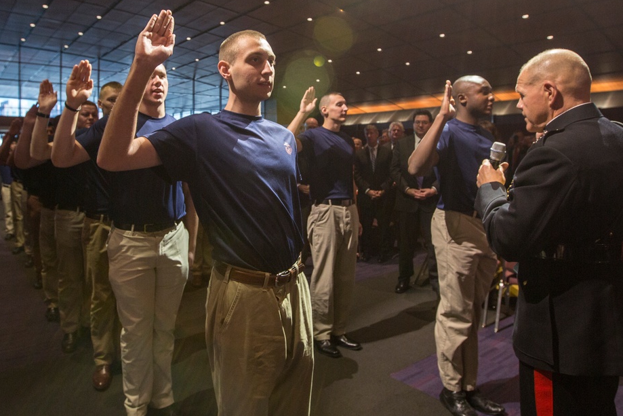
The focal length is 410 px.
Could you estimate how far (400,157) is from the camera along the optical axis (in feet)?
15.6

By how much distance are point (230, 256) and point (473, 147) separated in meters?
1.58

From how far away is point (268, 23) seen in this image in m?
10.0

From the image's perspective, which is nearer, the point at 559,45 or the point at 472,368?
the point at 472,368

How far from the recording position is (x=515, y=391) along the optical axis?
8.37ft

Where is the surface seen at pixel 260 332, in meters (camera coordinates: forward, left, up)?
(1.34, 0.16, -0.40)

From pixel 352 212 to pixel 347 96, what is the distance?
15.4m

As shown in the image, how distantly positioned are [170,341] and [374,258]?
14.3ft

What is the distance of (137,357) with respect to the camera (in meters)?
2.03

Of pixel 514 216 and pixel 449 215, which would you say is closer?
pixel 514 216

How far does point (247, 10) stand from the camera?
9.31 metres

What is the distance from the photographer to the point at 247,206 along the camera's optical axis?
1.34m

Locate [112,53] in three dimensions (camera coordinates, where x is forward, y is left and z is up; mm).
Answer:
(13462, 6438, 4987)

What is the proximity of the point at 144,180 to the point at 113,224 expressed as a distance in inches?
12.2

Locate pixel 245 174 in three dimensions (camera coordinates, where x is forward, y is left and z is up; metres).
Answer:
(1.34, 0.21, 0.11)

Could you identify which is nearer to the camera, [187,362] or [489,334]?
[187,362]

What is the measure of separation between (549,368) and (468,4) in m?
8.50

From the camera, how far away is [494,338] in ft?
11.0

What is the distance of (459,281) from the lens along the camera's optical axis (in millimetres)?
2237

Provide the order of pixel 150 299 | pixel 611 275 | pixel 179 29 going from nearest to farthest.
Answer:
pixel 611 275 → pixel 150 299 → pixel 179 29

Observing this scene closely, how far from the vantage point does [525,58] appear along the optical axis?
1087 cm

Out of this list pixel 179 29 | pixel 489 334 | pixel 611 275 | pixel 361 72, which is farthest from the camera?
pixel 361 72

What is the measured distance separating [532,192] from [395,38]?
10.2 meters
